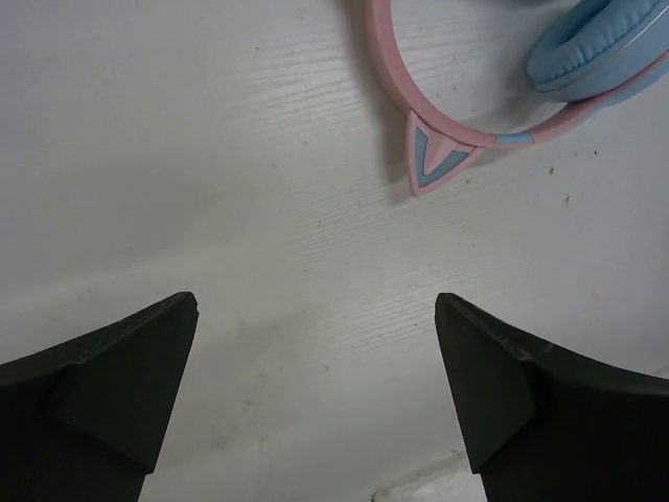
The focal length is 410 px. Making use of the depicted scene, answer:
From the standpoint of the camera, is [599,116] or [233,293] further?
[599,116]

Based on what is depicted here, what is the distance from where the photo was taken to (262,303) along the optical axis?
263 millimetres

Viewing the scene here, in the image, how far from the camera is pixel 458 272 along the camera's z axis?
295 mm

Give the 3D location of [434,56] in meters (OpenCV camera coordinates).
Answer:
(0.063, -0.130, 0.264)

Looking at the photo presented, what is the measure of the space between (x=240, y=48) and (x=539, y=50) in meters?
0.19

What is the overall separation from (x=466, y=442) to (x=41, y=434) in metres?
0.10

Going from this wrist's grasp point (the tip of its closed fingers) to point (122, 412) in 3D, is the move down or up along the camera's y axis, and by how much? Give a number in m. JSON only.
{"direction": "down", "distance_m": 0.021}

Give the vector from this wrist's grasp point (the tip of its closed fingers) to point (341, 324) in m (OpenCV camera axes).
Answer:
(0.009, 0.030, 0.130)

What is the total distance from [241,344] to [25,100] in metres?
0.18

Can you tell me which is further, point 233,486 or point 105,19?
point 233,486

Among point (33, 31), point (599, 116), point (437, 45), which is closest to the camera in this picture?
point (33, 31)

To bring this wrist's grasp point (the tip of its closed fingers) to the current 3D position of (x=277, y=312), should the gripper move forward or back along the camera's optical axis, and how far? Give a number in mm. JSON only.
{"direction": "forward", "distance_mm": 117}

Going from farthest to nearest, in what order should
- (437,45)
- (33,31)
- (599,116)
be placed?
(599,116), (437,45), (33,31)

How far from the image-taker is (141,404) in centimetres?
10.5

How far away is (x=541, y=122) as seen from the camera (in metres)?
0.29

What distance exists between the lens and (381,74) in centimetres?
24.8

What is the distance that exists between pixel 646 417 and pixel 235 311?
0.767 ft

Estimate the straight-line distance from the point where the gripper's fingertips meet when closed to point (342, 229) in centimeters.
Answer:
12.4

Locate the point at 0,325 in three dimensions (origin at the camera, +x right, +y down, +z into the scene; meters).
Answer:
(-0.190, 0.039, 0.228)

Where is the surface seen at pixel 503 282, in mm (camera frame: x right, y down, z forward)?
(125, 19, 306)

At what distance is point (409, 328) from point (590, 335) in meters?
0.16

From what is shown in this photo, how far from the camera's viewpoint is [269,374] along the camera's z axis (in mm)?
272

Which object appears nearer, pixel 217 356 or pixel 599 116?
pixel 217 356

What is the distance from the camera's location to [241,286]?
258 mm

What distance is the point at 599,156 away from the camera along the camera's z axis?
12.15 inches

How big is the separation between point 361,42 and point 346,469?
0.960ft

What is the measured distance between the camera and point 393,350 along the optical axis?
0.960 ft
